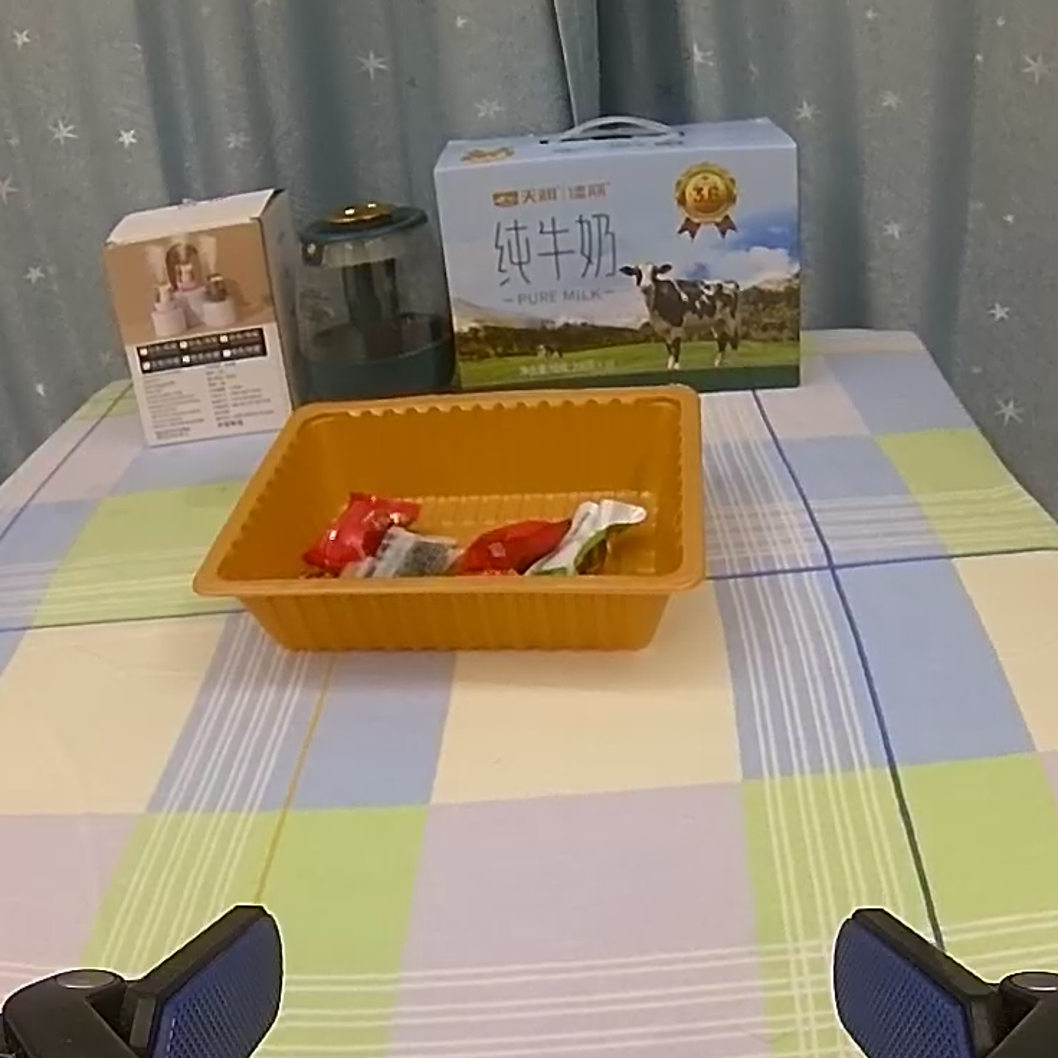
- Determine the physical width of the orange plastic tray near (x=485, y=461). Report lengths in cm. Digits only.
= 27.4
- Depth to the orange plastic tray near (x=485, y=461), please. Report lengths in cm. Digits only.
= 70.9
